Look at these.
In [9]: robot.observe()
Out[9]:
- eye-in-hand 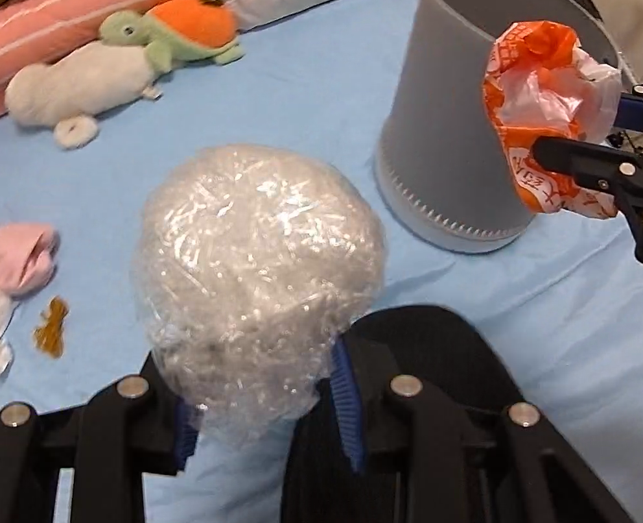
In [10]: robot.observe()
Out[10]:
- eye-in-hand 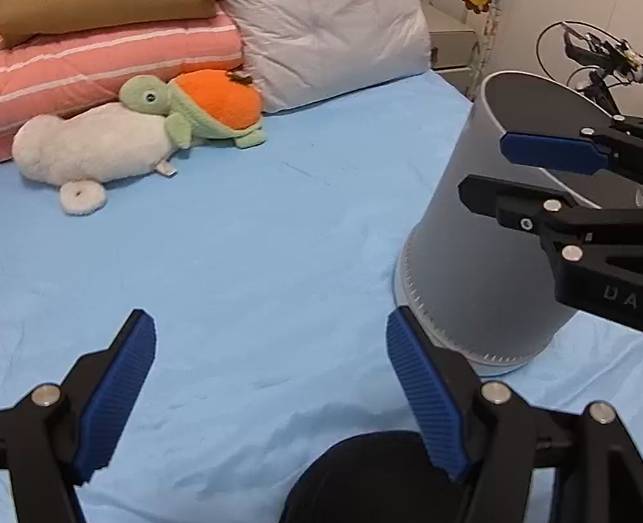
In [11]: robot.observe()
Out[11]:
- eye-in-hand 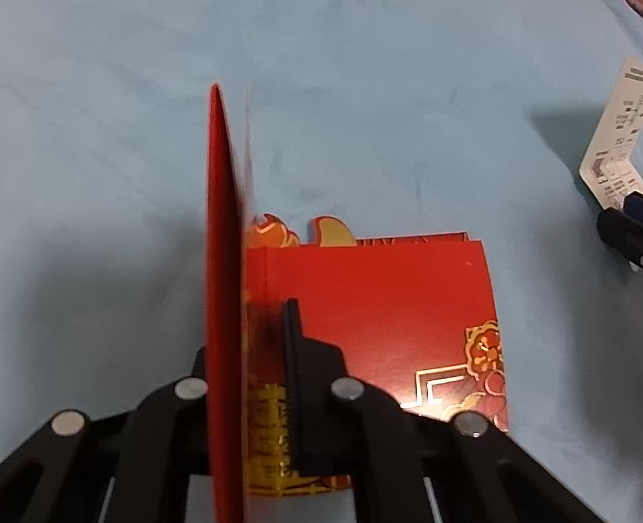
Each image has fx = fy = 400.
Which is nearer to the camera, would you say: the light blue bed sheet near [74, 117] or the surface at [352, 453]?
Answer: surface at [352, 453]
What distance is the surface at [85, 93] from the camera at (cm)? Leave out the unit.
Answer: 15.6
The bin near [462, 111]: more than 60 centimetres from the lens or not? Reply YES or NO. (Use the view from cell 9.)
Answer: NO.
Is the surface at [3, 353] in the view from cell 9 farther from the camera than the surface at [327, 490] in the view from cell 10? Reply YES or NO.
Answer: YES.
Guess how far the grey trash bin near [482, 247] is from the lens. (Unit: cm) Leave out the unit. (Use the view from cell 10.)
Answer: 34.1
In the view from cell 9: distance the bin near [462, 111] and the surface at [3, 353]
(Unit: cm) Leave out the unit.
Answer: 58.5
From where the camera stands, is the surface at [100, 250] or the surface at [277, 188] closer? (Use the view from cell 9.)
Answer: surface at [277, 188]
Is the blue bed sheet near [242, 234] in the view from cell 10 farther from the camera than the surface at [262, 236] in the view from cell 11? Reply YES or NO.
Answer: YES.
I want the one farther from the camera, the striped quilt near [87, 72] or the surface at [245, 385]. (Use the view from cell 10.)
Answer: striped quilt near [87, 72]
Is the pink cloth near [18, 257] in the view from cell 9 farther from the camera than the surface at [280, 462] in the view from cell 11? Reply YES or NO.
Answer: YES.
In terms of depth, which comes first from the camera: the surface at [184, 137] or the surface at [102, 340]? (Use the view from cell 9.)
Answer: surface at [102, 340]
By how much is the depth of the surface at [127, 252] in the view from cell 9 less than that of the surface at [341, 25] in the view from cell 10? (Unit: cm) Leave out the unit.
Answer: 18.8
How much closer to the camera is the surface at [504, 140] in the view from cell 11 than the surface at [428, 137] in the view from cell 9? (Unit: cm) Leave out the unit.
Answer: 20.0
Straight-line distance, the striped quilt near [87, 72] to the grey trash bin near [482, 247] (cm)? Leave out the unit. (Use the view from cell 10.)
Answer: 63.6
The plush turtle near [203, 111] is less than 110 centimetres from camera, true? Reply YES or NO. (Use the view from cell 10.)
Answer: YES.
